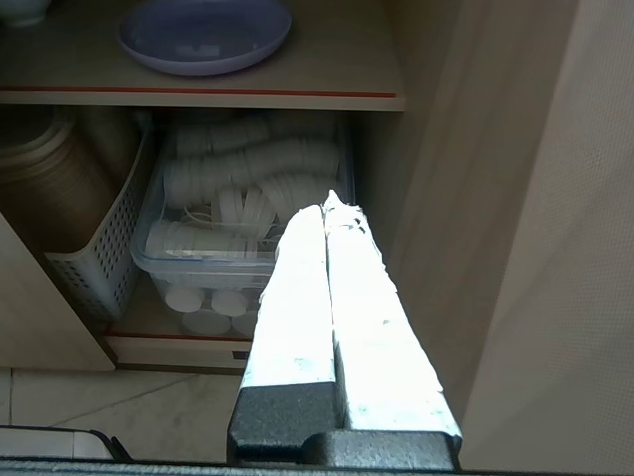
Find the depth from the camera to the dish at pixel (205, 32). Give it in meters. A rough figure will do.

0.51

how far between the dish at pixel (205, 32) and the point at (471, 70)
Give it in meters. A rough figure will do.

0.37

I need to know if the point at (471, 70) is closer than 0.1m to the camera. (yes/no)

no

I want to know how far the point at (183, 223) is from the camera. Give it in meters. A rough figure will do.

0.59

